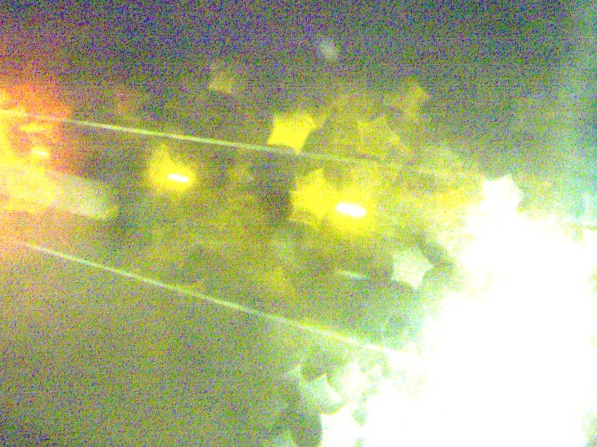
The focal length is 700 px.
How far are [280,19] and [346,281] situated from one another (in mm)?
3083

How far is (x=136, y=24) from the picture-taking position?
382 inches

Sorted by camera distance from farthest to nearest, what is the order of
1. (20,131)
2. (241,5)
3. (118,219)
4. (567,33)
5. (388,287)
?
(20,131), (118,219), (241,5), (388,287), (567,33)

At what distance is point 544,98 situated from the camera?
625 centimetres

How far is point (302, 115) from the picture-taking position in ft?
26.0

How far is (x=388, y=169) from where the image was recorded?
7313mm

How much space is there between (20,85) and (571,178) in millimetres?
8658

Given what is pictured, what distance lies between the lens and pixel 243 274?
859 centimetres

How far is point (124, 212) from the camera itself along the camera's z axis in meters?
9.73

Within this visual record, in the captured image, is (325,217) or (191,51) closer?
(325,217)

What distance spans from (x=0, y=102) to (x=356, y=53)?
6.66 m

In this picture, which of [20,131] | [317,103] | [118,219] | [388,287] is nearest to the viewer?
[388,287]

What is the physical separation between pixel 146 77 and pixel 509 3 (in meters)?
5.14

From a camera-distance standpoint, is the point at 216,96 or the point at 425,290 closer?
the point at 425,290

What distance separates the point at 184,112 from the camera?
29.9 ft

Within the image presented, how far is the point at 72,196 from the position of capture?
10.4 meters

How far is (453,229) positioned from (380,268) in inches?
36.7

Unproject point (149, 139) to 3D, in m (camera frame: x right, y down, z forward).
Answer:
(-1.96, -1.09, 9.46)

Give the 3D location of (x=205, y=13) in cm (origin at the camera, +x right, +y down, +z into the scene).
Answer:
(-119, -261, 896)

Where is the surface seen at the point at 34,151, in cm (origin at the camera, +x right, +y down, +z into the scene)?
(-425, -114, 1178)

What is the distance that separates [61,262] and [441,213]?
4273 mm

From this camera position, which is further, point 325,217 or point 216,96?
point 216,96

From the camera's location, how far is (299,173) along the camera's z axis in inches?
313
